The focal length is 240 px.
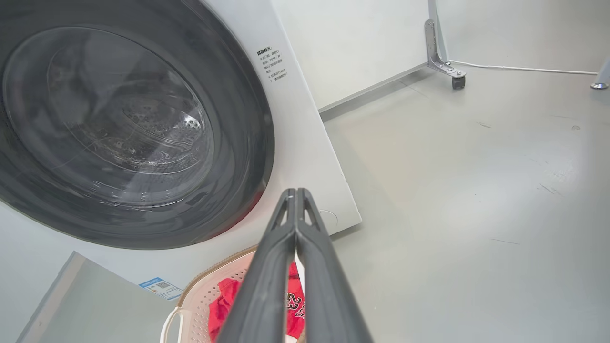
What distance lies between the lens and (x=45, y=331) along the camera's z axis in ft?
2.820

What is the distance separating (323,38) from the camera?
86.5 centimetres

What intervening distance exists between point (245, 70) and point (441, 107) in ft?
2.582

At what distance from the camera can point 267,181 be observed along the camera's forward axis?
0.443m

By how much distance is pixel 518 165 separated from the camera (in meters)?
0.556

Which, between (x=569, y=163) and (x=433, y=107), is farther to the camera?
(x=433, y=107)

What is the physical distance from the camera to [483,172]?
585mm

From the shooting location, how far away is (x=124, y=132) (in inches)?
16.15

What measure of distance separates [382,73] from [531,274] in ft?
2.802

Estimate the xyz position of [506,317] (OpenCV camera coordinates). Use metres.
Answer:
(0.336, 0.213, 0.376)

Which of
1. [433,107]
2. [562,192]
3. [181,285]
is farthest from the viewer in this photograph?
[433,107]

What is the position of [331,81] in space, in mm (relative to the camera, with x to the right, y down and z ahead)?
(110, -444, 968)

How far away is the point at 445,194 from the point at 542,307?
0.961 feet

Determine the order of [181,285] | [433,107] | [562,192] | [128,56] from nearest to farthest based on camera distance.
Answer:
[128,56] → [562,192] → [181,285] → [433,107]

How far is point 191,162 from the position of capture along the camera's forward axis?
442 millimetres

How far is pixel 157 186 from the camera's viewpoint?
45.6cm

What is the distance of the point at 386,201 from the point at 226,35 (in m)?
0.534

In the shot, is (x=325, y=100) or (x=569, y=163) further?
(x=325, y=100)

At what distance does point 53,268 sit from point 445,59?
189.8 cm

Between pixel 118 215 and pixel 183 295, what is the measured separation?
0.702ft

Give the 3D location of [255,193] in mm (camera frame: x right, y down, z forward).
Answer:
(-94, 7, 449)

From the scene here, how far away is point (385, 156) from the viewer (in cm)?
78.7

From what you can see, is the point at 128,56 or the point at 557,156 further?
the point at 557,156
